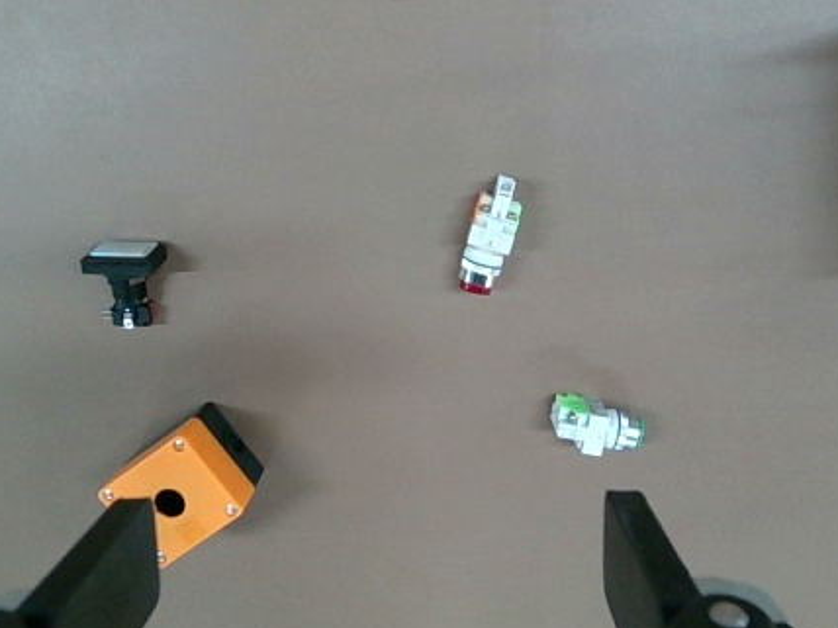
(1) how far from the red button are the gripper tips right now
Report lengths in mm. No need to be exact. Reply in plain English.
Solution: 364 millimetres, roughly.
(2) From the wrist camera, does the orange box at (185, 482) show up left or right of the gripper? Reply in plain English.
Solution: Confirmed: left.
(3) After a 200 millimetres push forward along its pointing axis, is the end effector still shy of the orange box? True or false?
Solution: True.
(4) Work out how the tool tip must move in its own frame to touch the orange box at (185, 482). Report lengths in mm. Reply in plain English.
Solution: It's 161 millimetres to the left, 145 millimetres down and 344 millimetres forward in the gripper's frame.
